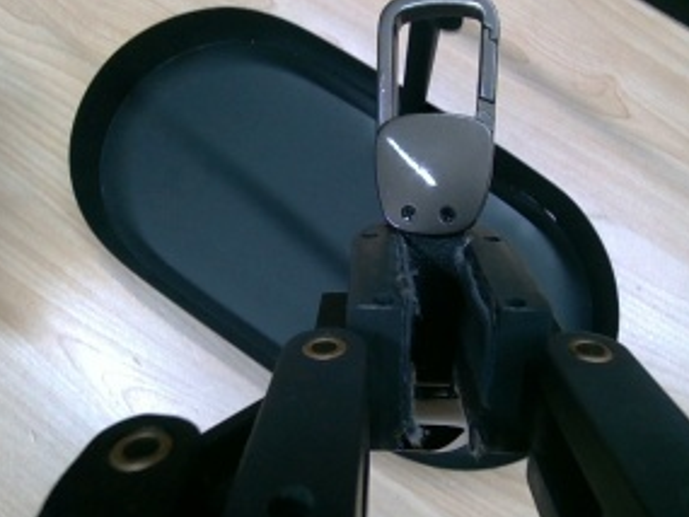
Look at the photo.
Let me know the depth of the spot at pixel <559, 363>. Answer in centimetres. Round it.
7
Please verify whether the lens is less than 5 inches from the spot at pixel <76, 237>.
no
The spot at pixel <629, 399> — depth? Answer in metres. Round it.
0.06
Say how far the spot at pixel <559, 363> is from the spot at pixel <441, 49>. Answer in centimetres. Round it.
27
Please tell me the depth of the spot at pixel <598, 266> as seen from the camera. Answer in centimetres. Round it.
25
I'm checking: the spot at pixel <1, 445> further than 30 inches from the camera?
no
